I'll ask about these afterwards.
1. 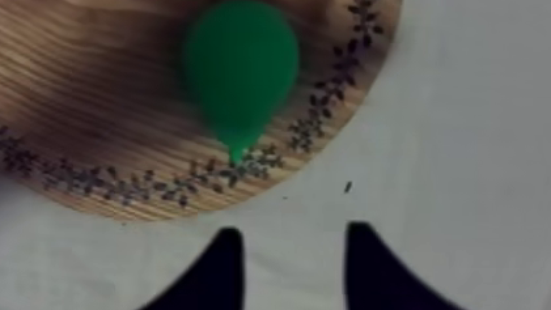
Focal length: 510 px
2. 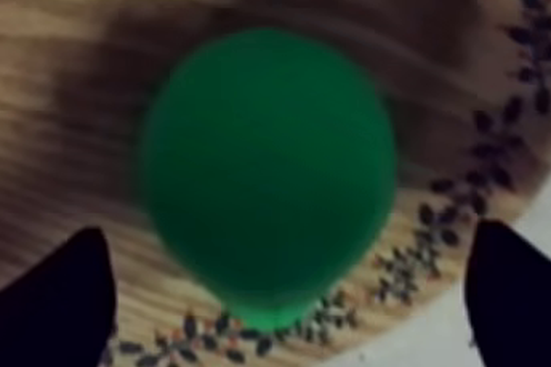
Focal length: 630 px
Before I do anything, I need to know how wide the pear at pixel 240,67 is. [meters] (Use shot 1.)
0.061
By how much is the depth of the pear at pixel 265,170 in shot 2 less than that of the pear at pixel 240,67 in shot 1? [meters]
0.118
